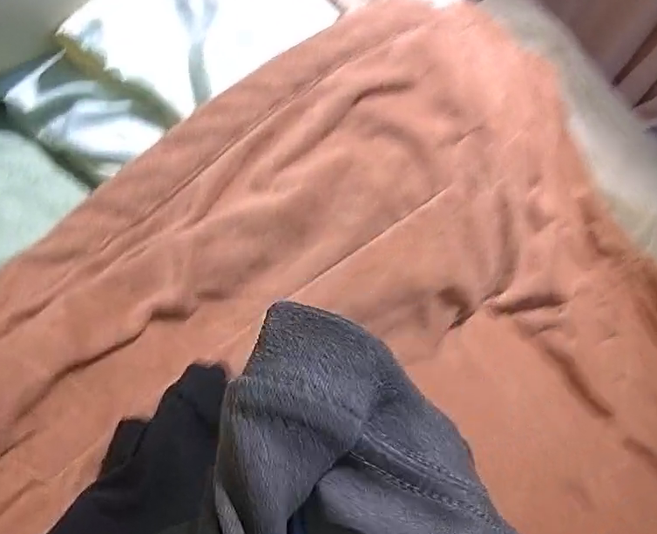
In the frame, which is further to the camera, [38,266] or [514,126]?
[514,126]

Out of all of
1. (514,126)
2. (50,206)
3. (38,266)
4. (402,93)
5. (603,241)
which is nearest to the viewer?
(38,266)

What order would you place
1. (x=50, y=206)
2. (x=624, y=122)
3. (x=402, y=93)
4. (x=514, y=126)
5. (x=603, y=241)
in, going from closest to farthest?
(x=50, y=206)
(x=402, y=93)
(x=514, y=126)
(x=603, y=241)
(x=624, y=122)

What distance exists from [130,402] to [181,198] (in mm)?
121

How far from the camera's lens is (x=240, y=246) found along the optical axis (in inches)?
11.53

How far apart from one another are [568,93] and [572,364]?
1.991 feet

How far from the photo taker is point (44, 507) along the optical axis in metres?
0.177

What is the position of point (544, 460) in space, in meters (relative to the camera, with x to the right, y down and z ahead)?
(0.160, 0.133, 0.347)

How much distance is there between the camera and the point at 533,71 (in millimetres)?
622

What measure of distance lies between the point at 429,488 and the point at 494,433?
252 millimetres

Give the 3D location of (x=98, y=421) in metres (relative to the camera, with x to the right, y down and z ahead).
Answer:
(-0.102, 0.067, 0.214)

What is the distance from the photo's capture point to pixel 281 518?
0.090 metres

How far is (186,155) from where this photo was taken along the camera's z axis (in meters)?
0.297

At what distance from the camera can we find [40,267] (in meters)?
0.247

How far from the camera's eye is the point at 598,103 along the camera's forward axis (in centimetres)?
90.9

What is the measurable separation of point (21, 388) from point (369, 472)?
6.50 inches

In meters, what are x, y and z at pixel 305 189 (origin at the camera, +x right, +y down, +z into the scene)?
(-0.013, -0.046, 0.315)

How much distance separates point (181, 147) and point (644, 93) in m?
1.280

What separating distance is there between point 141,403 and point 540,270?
1.215ft

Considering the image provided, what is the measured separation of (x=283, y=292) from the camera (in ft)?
0.995

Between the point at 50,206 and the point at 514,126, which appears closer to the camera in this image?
the point at 50,206

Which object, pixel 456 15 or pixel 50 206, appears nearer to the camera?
pixel 50 206

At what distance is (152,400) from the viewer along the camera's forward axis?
235 millimetres
